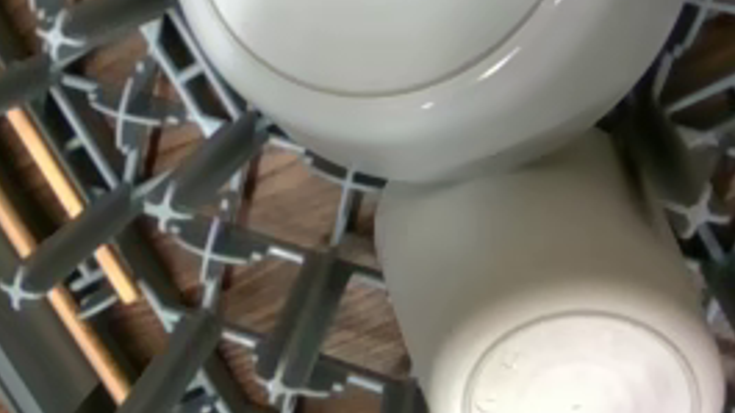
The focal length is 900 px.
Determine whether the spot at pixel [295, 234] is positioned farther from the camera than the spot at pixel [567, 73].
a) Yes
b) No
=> a
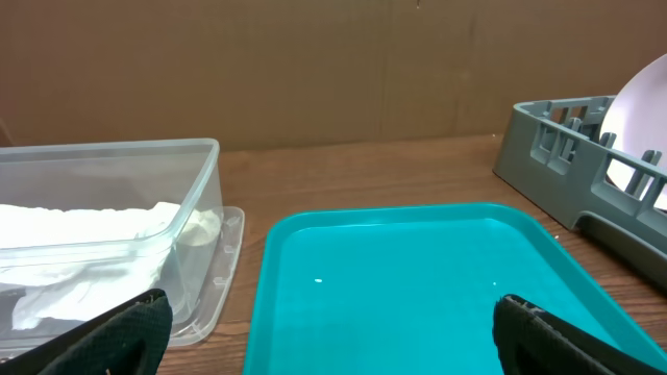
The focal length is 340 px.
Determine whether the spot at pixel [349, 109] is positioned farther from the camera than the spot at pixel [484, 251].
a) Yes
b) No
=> a
